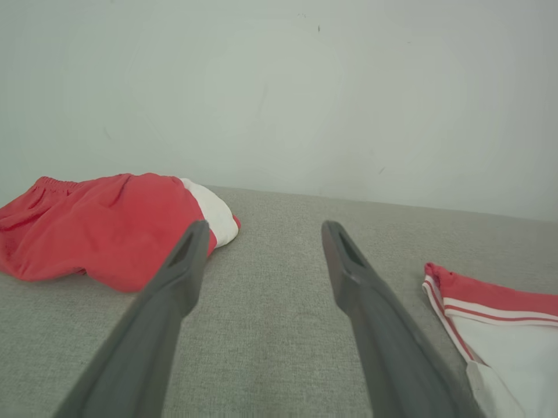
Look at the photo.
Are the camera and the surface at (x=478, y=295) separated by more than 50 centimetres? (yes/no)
No.
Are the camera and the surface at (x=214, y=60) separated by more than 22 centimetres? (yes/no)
Yes.
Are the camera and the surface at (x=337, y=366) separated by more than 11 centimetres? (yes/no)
Yes.
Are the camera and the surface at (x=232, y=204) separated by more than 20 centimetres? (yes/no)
Yes.
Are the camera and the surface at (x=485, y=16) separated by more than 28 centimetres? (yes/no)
Yes.
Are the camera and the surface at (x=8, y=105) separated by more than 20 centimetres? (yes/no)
Yes.
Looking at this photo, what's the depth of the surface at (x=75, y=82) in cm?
52.1
